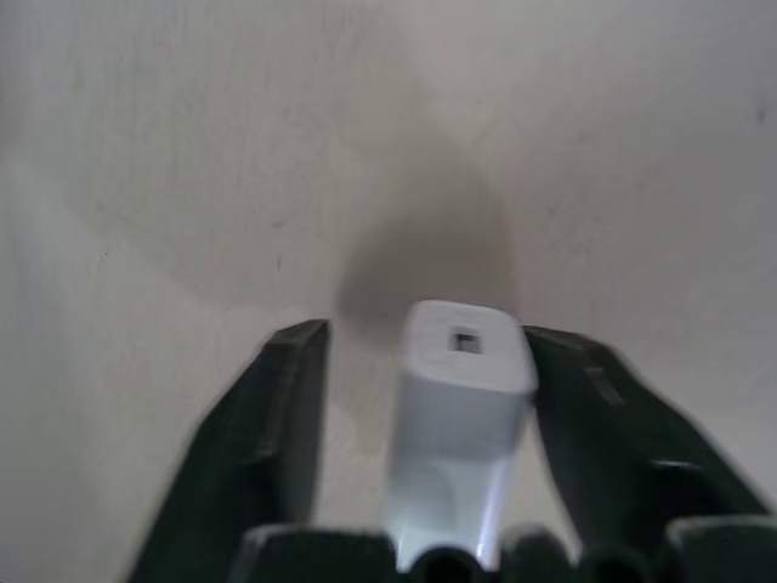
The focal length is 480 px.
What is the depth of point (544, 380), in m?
0.09
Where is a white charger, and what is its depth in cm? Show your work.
Pixel: (460, 414)
Edge pixels: (393, 430), (516, 445)
Size in the image = √((516 − 393)² + (445 − 430)²) = 124 px
Physical size ≈ 2.2 cm
Depth = focal length × physical size / size in the image = 480 × 2.2 / 124 = 8.5 cm
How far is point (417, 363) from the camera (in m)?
0.09
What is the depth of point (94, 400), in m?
0.14
